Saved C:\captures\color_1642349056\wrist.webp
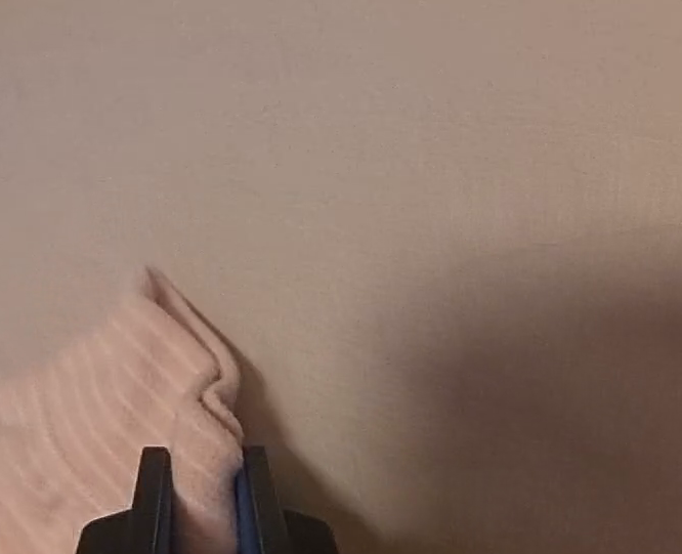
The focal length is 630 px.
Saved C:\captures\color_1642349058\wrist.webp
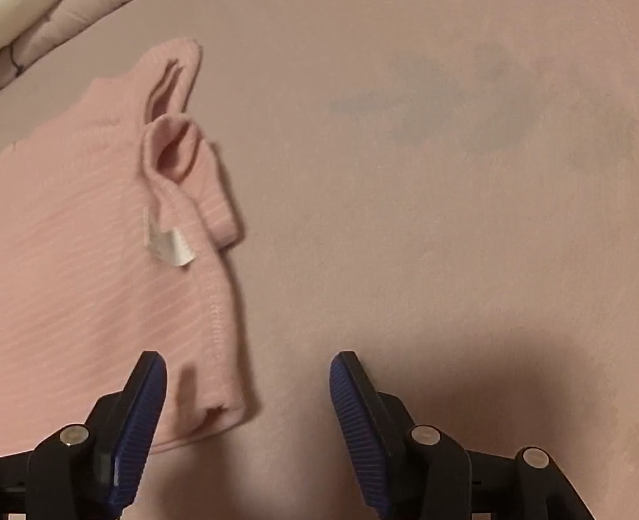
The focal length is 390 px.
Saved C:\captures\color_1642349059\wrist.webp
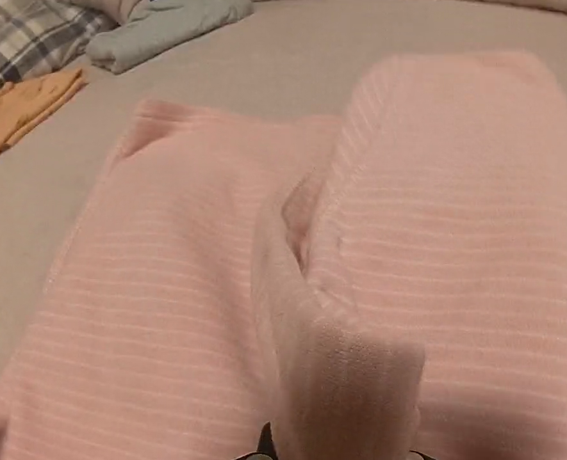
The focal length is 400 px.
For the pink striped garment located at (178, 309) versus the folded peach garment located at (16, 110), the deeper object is the folded peach garment.
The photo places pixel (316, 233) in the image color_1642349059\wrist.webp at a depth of 14.7 cm.
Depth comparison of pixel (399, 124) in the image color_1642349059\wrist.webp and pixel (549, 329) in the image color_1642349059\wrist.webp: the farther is pixel (399, 124) in the image color_1642349059\wrist.webp.
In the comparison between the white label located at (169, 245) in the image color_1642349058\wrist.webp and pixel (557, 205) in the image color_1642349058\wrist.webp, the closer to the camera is pixel (557, 205) in the image color_1642349058\wrist.webp.
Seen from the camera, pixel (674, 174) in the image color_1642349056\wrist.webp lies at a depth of 11.5 cm.
